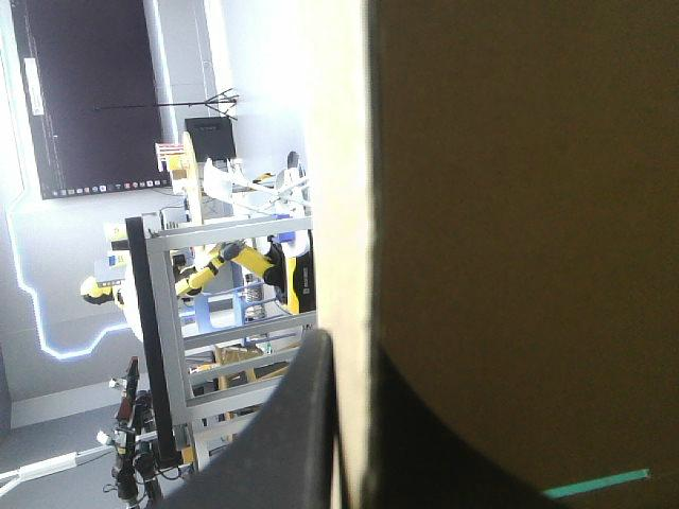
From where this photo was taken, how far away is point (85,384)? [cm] 429.5
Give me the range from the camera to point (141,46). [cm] 397.6
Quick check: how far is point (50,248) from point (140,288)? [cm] 342.8
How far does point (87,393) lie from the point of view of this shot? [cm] 428.6
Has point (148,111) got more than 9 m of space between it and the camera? No
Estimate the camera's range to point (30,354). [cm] 413.6
